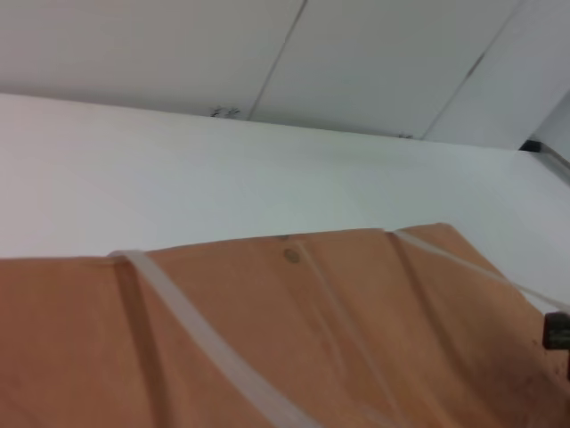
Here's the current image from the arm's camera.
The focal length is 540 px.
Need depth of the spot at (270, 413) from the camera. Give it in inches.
12.2
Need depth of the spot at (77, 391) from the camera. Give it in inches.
10.9
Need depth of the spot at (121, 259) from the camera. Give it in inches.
13.8
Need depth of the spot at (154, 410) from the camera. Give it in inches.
11.3
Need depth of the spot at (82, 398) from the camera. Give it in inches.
10.9
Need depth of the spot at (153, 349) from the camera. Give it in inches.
12.2
